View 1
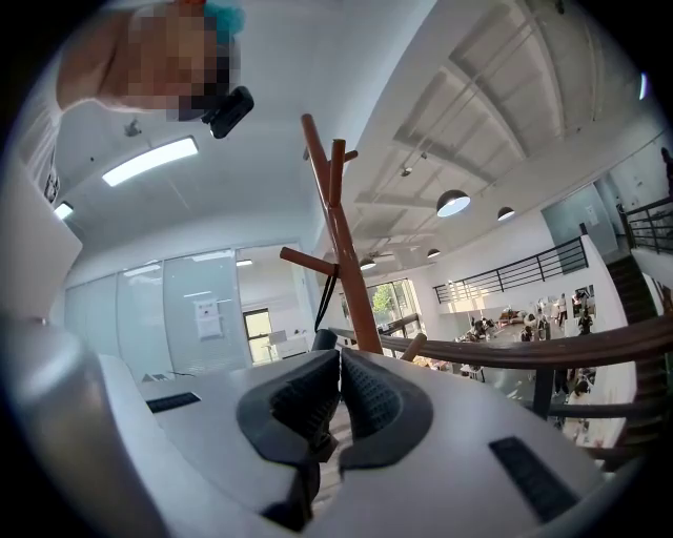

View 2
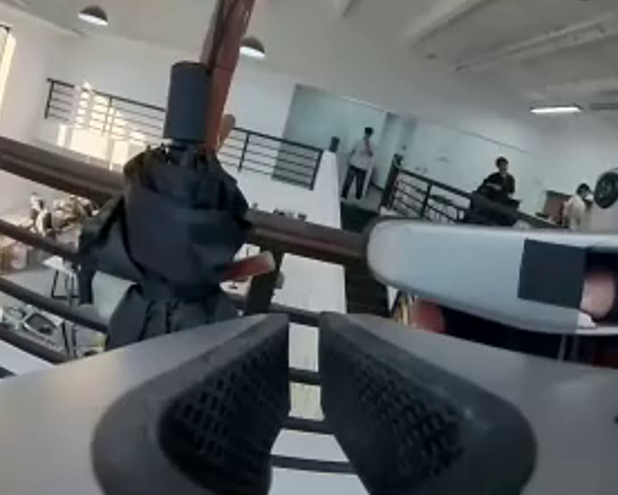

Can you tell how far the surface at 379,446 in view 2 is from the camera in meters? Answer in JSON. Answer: {"value_m": 0.10}
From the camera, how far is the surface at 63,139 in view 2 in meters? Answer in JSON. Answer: {"value_m": 5.21}
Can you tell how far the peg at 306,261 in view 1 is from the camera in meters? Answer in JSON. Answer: {"value_m": 0.21}
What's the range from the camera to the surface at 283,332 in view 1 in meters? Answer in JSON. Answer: {"value_m": 3.59}
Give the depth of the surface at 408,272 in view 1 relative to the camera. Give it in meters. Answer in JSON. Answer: {"value_m": 6.00}
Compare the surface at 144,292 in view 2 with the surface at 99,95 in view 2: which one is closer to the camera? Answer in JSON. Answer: {"value": "surface at 144,292 in view 2"}
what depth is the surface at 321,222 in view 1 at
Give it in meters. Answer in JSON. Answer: {"value_m": 1.78}
